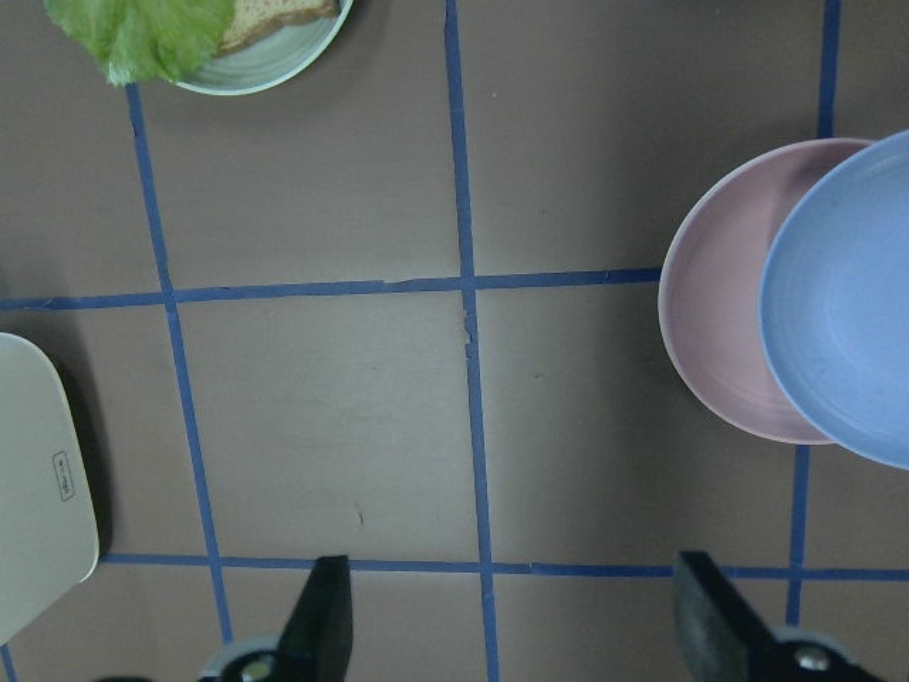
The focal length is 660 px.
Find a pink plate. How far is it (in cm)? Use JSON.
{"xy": [720, 245], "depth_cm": 44.7}
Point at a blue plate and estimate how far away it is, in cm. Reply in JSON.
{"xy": [834, 284], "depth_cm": 44.7}
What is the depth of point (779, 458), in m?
0.489
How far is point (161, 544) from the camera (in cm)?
58.5
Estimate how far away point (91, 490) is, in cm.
58.1
